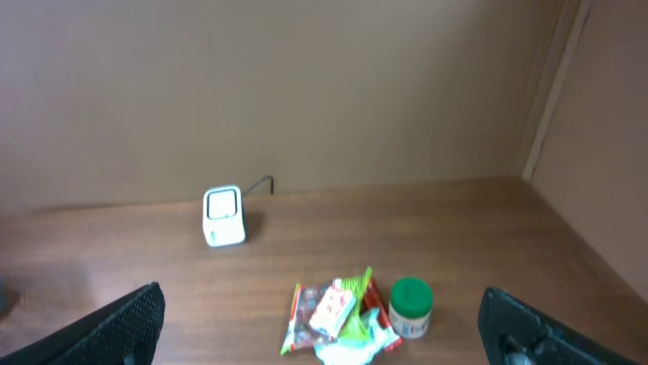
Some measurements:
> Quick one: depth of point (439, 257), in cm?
69.2
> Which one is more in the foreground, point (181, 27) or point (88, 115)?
point (181, 27)
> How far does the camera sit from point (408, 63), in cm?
72.6
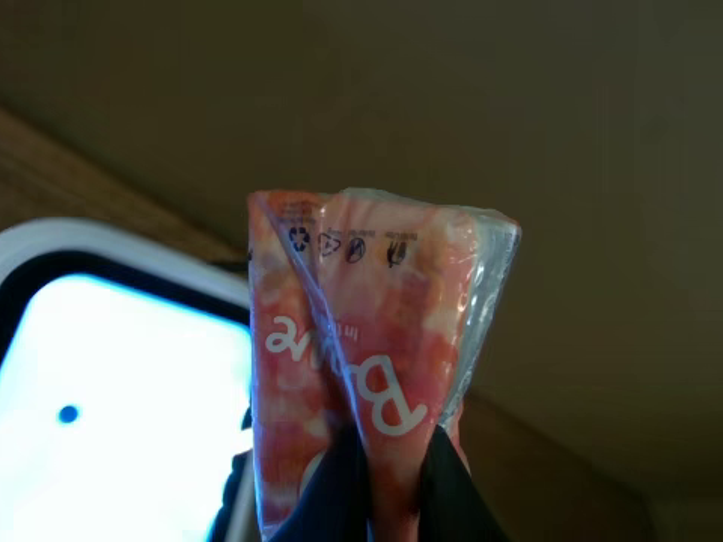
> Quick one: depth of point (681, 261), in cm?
24.8
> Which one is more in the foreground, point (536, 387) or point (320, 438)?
point (320, 438)
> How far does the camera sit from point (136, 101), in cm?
20.7
